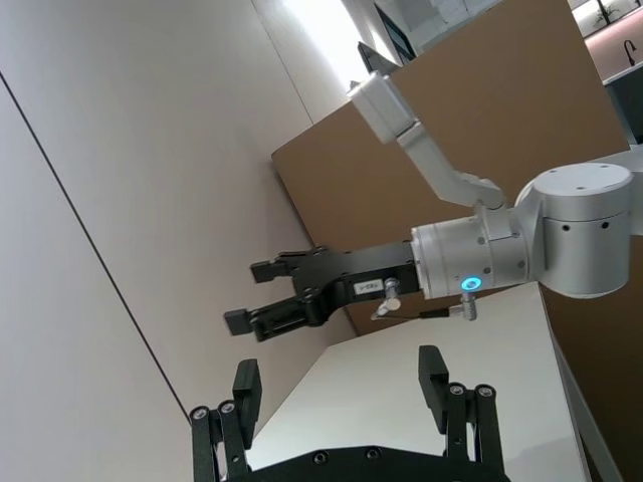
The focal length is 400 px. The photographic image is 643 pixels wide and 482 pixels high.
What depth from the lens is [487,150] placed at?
2.695ft

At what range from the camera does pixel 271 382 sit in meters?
0.79

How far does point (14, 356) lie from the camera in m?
0.46

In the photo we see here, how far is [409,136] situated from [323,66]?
1.42m

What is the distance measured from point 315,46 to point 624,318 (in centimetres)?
134.7

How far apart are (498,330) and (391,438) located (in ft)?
1.06

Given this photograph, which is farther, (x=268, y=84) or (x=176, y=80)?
(x=268, y=84)

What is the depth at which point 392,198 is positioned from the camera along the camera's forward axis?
926 mm

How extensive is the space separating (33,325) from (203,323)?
26.5 centimetres

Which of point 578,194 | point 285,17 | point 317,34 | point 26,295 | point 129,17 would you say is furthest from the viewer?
point 317,34

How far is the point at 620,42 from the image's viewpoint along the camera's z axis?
9.373 feet

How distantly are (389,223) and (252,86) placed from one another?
0.55m

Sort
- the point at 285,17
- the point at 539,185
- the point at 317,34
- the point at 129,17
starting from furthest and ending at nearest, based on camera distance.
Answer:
the point at 317,34
the point at 285,17
the point at 129,17
the point at 539,185

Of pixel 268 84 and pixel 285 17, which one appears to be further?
pixel 285 17

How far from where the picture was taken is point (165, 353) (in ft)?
2.04

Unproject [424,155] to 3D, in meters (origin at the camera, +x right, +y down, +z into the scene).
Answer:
(0.068, -0.054, 0.266)

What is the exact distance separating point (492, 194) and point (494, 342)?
505mm

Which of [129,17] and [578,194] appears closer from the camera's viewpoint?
[578,194]

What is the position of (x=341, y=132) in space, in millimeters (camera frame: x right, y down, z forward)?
(43, -246, 944)

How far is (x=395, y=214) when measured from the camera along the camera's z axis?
3.055 feet

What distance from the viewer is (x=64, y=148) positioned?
0.60 metres

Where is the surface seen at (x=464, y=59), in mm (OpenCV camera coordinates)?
(289, -359, 803)

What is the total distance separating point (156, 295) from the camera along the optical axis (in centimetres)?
64.6
